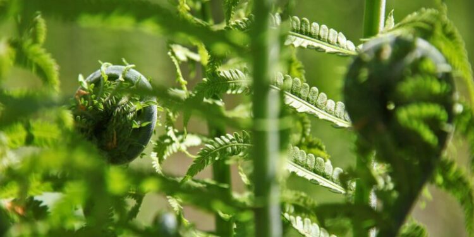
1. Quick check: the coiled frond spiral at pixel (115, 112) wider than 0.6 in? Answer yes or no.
yes
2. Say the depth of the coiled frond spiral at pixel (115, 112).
14.4 in
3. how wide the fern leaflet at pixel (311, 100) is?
0.4 in
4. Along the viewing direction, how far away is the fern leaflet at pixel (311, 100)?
14.7 in
